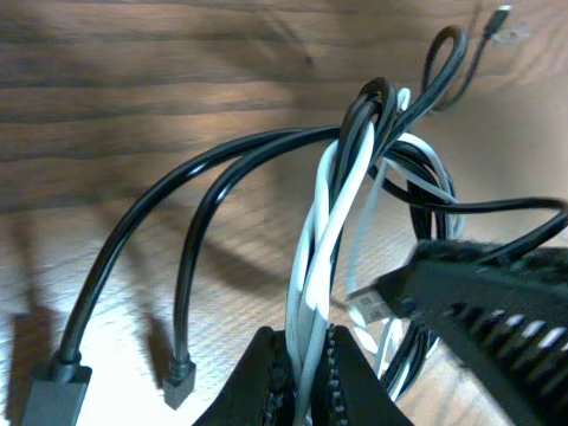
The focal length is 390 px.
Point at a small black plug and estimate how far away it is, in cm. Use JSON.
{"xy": [181, 372], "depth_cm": 14.4}
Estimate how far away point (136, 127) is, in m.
0.14
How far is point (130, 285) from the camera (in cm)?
13.6
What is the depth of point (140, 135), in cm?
13.6
